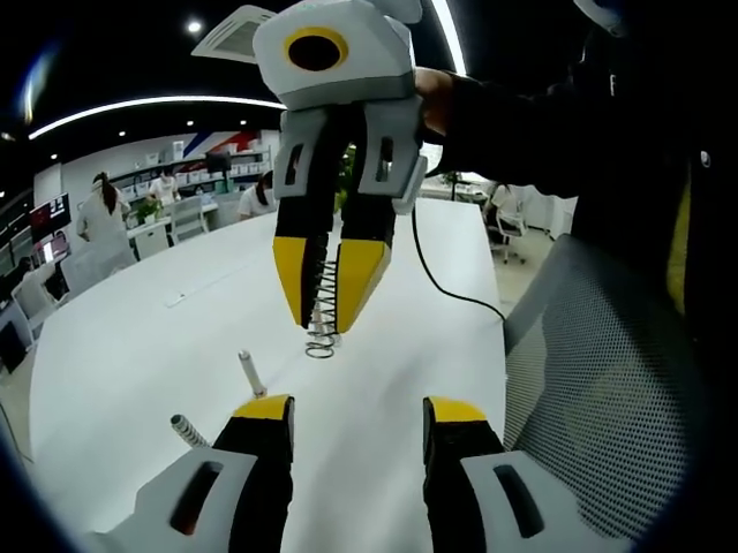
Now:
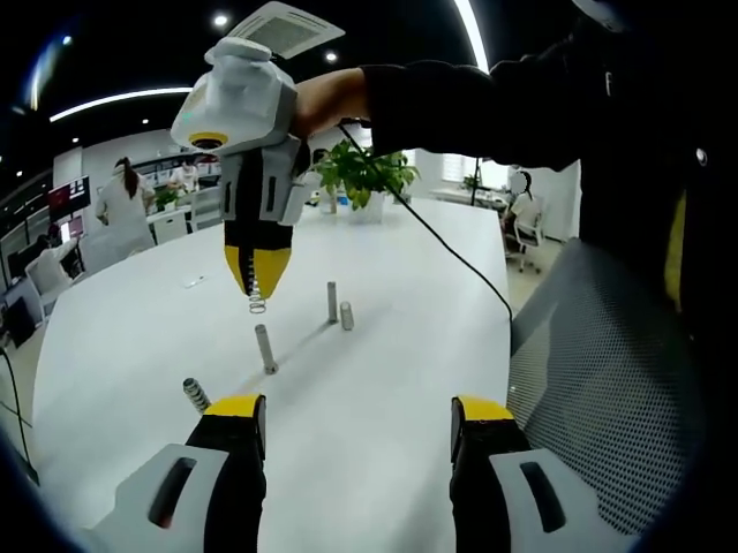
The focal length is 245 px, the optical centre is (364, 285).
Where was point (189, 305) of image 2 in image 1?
[172, 326]
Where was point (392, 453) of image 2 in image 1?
[393, 474]
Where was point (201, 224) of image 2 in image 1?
[181, 235]
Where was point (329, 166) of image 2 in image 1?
hidden
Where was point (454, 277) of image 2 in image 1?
[442, 277]
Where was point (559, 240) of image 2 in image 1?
[542, 228]
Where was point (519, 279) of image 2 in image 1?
[505, 271]
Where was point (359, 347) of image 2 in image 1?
[348, 362]
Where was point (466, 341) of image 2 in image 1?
[459, 347]
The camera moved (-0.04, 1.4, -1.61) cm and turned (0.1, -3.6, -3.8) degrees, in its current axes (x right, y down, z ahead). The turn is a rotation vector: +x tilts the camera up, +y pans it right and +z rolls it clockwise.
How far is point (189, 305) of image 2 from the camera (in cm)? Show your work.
Same point in image 1: (172, 326)
Lens distortion: too large to triangulate
Depth by eye: about 35.6 cm
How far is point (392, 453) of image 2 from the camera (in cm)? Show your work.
Same point in image 1: (393, 474)
Lens distortion: too large to triangulate
Depth by eye: about 16.4 cm
